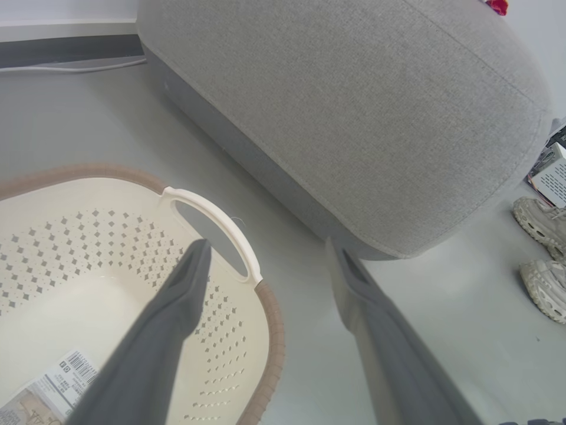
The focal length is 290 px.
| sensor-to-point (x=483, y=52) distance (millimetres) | 271 |
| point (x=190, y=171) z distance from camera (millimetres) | 477 |
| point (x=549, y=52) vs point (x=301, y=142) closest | point (x=301, y=142) |
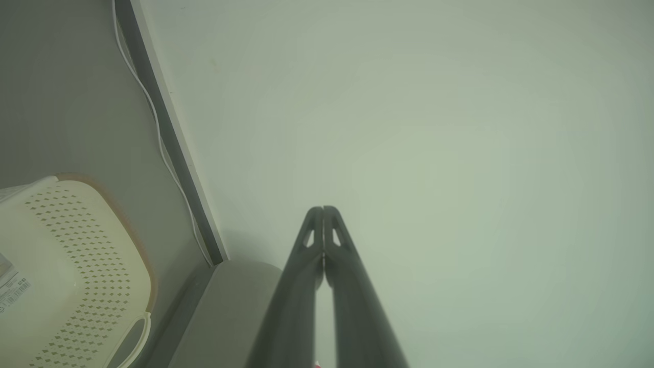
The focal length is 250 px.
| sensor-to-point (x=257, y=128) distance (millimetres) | 711 |
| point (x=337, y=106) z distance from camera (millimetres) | 670 |
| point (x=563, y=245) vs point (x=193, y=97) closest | point (x=193, y=97) |
